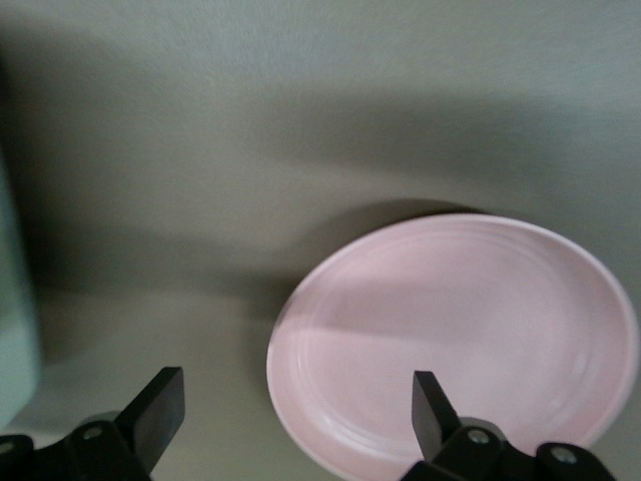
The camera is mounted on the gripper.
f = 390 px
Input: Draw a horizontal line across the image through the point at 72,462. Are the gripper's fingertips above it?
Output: yes
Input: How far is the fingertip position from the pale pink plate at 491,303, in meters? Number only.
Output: 0.13
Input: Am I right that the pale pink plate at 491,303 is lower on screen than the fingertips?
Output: no
